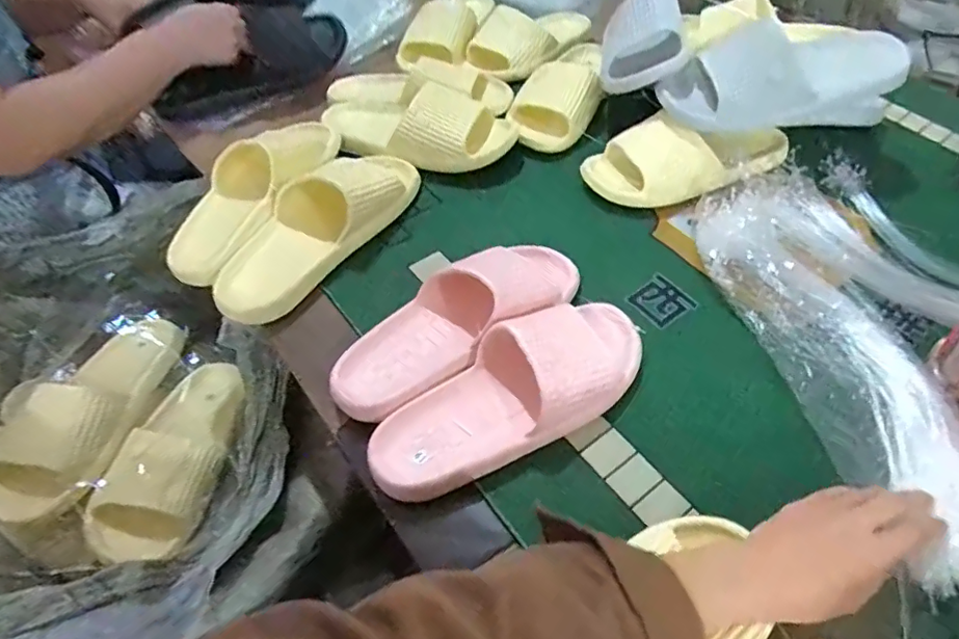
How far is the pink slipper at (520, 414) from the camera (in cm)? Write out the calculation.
Edge pixels: (367, 462), (636, 327)
Physical span across the view: about 25.3 cm
Span in pixels = sqrt((636 - 367)^2 + (462 - 327)^2) = 301 px
Focal length: about 580 px
Depth = focal length * physical span / span in pixels = 580 * 25.3 / 301 = 48.8 cm
